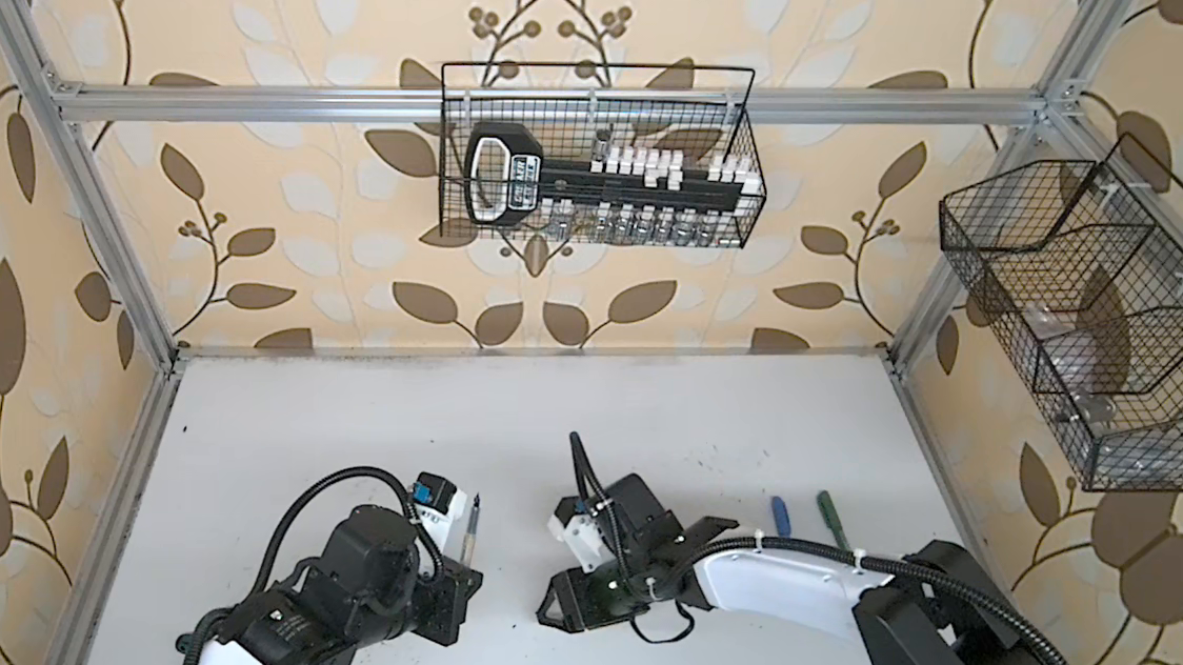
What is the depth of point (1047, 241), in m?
0.90
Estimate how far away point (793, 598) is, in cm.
58.3
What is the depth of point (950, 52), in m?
0.90
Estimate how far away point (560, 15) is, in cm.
86.9
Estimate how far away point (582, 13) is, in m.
0.86
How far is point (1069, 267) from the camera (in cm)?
87.1
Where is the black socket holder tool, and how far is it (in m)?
(507, 180), 0.853 m
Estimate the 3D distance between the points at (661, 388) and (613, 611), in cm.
48.2
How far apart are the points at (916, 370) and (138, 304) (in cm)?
122.2
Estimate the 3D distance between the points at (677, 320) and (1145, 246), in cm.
56.7
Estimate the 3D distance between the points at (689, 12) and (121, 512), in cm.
96.3
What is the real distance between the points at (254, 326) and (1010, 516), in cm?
111.2
